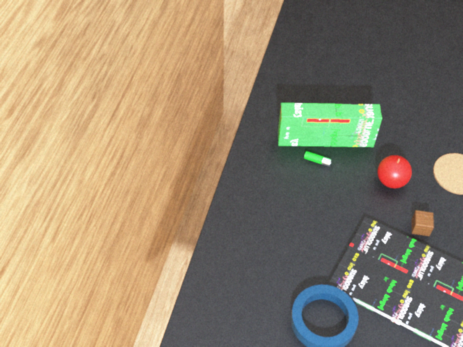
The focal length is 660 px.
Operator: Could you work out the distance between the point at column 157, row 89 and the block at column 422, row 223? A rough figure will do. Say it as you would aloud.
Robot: sixty-seven centimetres
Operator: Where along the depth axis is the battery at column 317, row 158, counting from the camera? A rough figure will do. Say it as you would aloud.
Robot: one hundred twenty-six centimetres
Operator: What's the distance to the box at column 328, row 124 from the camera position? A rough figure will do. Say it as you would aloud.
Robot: one hundred twenty-four centimetres
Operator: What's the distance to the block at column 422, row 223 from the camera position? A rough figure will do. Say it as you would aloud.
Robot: one hundred fifteen centimetres
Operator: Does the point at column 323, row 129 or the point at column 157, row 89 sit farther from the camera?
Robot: the point at column 157, row 89
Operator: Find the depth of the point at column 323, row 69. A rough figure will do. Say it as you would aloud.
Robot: one hundred forty-two centimetres
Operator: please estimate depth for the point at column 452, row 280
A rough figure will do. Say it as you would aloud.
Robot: one hundred eleven centimetres
